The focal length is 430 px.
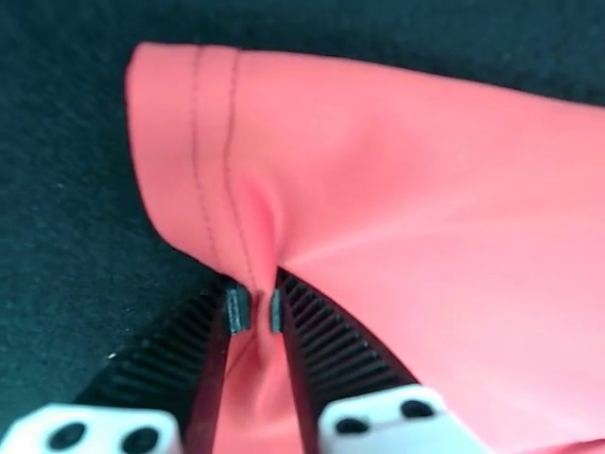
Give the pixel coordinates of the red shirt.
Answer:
[397, 199]

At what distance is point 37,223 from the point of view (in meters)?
0.122

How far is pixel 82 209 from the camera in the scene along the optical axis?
0.397 feet

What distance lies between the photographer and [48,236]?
124 millimetres

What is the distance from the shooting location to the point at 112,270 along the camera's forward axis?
0.132 metres

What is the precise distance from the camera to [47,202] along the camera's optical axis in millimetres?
119

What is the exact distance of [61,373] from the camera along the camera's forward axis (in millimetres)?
150

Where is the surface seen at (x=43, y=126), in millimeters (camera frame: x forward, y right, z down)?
(110, -63, -24)

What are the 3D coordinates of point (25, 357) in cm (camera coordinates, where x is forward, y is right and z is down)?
(14.5, -9.0, 4.6)

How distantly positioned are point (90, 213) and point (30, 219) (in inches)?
0.64

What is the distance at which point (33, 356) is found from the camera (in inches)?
5.72

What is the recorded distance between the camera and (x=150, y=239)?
128 mm
